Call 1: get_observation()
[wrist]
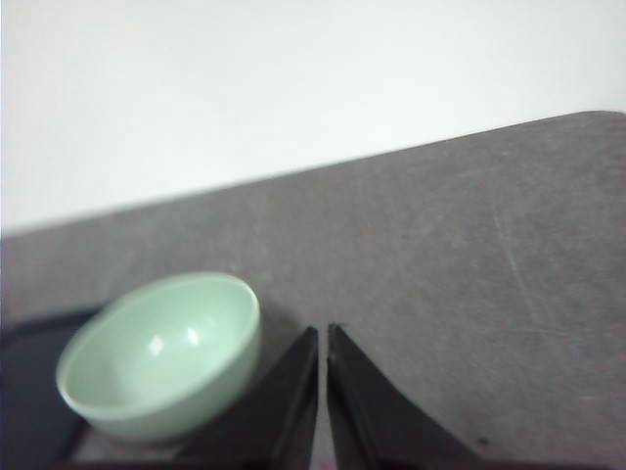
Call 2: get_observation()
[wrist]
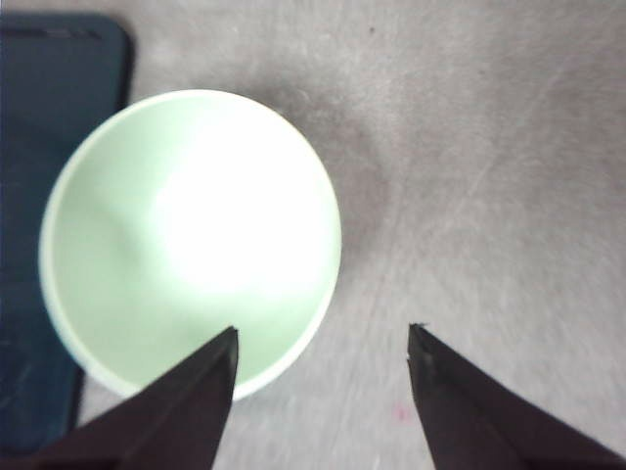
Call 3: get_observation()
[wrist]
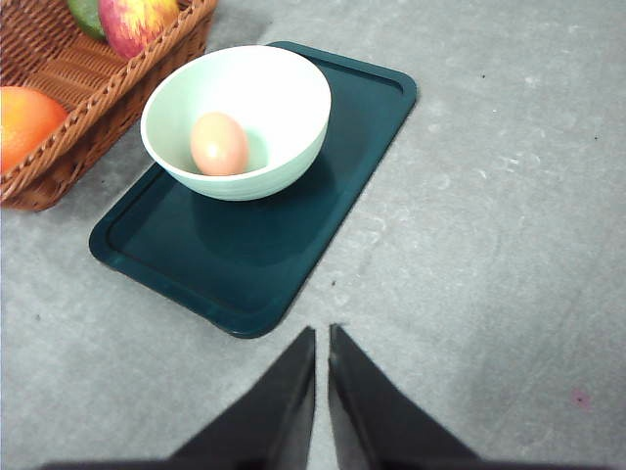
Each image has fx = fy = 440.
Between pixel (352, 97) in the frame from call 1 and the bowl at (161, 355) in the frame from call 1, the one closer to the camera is the bowl at (161, 355) in the frame from call 1.
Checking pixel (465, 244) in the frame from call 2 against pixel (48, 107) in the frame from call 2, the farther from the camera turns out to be pixel (48, 107) in the frame from call 2.
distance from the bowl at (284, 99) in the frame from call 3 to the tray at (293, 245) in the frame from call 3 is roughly 115 millimeters
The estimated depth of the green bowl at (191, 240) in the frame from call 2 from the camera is 252 millimeters.
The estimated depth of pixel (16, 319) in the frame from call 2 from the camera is 258 millimeters.
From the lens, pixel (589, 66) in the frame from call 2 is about 229 millimeters away.
